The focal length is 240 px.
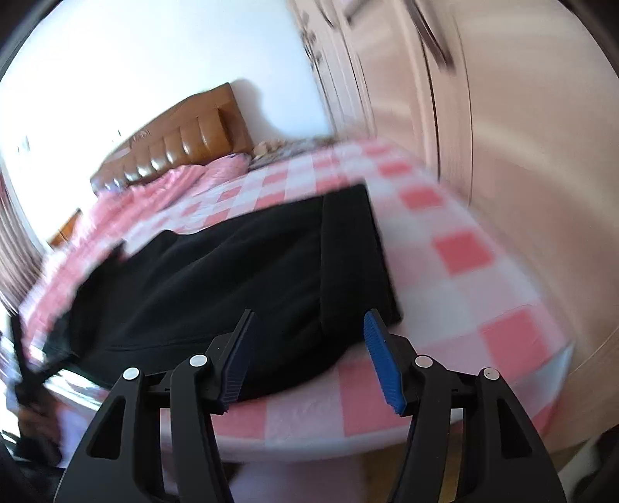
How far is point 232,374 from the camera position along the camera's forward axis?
0.074 metres

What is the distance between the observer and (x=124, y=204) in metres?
1.283

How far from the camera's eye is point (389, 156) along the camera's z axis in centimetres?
42.4

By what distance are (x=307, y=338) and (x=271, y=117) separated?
6.150ft

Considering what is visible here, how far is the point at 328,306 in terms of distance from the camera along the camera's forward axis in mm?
160

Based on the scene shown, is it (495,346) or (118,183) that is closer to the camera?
(495,346)

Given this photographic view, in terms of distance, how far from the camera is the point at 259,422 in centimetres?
14.2

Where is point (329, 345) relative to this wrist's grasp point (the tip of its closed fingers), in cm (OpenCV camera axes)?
(1.1, 2.7, 3.2)

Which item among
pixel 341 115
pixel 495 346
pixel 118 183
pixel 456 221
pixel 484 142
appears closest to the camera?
pixel 495 346

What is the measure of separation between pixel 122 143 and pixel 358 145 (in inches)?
89.21

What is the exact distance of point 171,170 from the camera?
1442 millimetres

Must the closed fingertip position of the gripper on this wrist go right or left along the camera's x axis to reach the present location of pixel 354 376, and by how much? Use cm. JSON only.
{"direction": "right", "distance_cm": 2.9}

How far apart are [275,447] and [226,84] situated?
6.514 ft

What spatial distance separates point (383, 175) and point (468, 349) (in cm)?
30.2

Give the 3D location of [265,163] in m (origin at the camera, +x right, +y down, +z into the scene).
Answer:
(-0.304, -0.608, 1.474)

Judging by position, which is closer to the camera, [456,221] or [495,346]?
[495,346]

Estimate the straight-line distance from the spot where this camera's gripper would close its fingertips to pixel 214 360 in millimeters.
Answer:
65

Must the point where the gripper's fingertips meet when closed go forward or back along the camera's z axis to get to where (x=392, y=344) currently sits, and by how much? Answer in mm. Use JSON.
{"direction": "back", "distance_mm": 43}

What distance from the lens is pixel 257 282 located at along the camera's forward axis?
0.215 m

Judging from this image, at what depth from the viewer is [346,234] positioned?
0.687ft

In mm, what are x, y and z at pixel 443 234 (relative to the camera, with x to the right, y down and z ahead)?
(143, -23, 230)

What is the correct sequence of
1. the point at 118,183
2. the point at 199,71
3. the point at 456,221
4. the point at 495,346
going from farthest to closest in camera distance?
the point at 118,183
the point at 199,71
the point at 456,221
the point at 495,346

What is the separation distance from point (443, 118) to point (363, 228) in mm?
201

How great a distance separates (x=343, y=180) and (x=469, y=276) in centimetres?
27.1

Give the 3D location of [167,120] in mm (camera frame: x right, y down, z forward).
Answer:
(-1156, -1084, 1421)

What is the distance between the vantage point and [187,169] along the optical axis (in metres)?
1.366

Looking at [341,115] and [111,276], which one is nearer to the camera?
[111,276]
